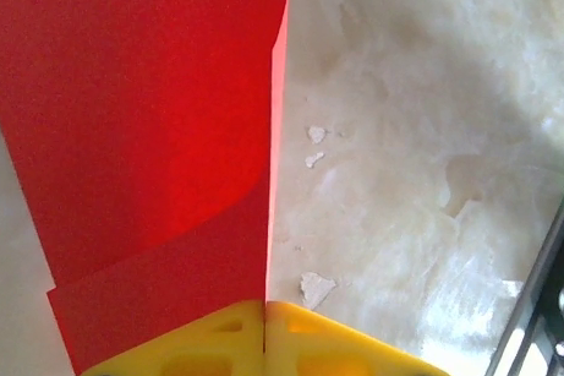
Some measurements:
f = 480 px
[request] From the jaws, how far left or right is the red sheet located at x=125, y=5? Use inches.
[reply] About 1.6 inches left.
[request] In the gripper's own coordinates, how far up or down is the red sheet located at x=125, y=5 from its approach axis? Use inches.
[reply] Go 1.9 inches up.
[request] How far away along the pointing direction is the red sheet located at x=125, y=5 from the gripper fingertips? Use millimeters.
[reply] 73 millimeters along the approach axis.
